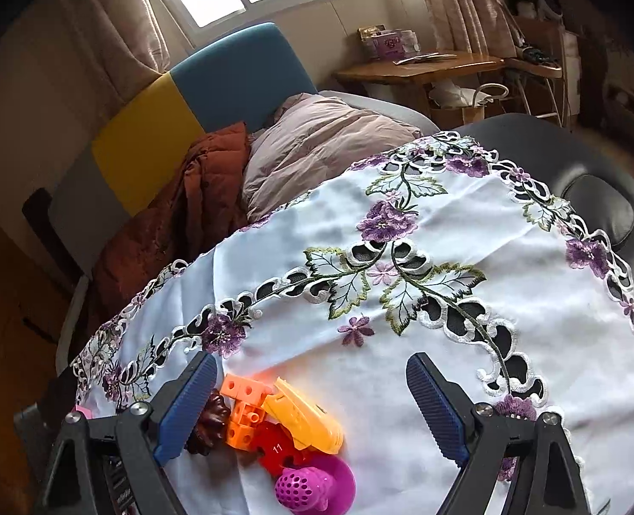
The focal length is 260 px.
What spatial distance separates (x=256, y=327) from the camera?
0.247 meters

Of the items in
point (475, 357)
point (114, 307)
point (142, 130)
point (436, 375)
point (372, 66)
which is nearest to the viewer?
point (436, 375)

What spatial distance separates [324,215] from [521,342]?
25.3 centimetres

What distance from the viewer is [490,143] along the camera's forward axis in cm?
30.3

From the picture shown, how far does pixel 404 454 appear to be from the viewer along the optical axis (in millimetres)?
131

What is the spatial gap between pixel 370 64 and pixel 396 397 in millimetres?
1139

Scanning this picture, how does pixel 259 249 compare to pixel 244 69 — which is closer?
pixel 259 249

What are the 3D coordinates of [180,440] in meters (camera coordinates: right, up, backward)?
(-0.046, -0.061, -0.063)

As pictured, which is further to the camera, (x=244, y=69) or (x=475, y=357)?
(x=244, y=69)

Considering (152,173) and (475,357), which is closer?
(475,357)

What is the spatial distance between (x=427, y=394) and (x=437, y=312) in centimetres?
12.1

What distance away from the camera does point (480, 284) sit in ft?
0.627

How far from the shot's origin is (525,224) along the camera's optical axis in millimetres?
204

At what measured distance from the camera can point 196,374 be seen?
0.290 ft

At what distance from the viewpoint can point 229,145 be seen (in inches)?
22.06

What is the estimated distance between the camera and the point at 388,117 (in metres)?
0.475

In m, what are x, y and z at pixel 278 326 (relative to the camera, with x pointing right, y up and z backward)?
(-0.037, -0.065, -0.239)

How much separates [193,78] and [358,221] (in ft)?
2.478

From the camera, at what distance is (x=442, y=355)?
169mm

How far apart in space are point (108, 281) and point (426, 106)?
108.3 cm

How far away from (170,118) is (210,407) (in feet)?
2.714

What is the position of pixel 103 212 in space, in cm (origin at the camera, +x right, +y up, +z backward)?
(-75.9, 18.4, -69.6)

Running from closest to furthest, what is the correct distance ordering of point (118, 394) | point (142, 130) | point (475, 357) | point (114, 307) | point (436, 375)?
point (436, 375) → point (475, 357) → point (118, 394) → point (114, 307) → point (142, 130)
